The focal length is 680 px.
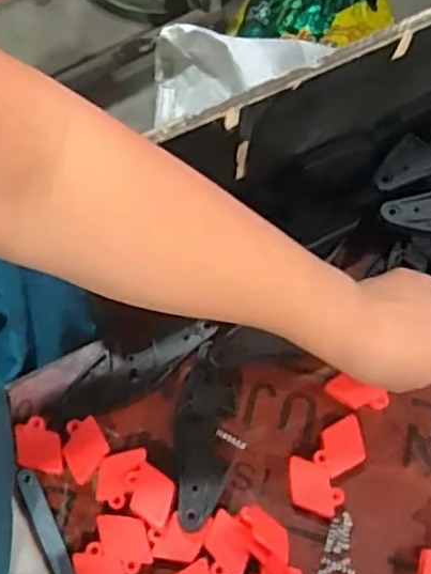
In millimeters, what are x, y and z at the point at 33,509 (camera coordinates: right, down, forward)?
(-123, 149, 453)

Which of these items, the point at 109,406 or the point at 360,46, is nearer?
the point at 360,46

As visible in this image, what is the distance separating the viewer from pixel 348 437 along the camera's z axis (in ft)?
1.56

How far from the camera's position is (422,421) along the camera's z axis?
19.18 inches

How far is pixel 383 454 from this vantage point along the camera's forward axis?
18.95 inches

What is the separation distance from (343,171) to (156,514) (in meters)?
0.28

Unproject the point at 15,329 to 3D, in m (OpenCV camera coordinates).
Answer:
(-0.152, 0.032, 0.505)

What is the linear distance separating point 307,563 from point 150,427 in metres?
0.14

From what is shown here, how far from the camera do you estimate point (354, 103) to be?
1.572 ft

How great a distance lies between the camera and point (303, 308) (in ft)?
1.23

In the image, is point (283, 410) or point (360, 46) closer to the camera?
point (360, 46)

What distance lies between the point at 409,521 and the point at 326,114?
279 mm

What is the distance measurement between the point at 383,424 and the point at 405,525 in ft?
0.22

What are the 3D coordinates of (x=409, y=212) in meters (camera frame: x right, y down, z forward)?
(0.139, -0.054, 0.500)

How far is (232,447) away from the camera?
0.47m

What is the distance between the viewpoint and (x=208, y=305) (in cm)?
37.0

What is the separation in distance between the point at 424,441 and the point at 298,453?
87 millimetres

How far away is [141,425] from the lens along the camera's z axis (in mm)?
480

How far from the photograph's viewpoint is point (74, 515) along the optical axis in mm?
455

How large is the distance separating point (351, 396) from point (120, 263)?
8.81 inches
